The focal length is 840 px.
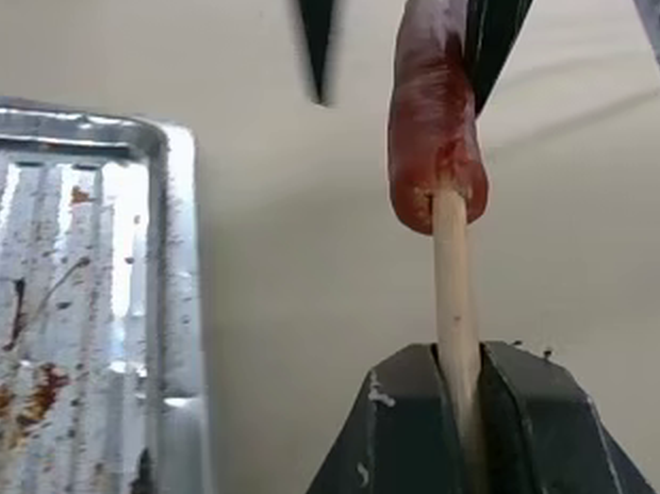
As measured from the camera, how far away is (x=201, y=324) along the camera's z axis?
0.173 metres

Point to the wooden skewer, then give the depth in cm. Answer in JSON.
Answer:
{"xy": [452, 282], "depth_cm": 10.7}

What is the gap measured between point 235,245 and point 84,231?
0.034 m

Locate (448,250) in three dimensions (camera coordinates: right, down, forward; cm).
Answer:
(1.6, 0.1, 11.4)

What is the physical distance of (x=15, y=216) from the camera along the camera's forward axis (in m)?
0.198

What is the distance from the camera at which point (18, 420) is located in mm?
154

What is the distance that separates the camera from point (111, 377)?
0.534 feet

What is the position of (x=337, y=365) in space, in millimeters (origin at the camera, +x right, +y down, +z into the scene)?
(1, 24, 171)

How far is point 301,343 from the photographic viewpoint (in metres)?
0.174

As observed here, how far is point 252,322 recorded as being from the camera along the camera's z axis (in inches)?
7.00

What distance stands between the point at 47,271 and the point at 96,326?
2.1cm

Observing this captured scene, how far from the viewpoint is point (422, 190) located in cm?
12.8

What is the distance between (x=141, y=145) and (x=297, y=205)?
4.5cm

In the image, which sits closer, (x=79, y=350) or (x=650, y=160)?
(x=79, y=350)

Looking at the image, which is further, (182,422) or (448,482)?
(182,422)

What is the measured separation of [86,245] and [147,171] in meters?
0.032

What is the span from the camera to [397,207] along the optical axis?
13.5cm

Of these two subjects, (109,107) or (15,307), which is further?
(109,107)
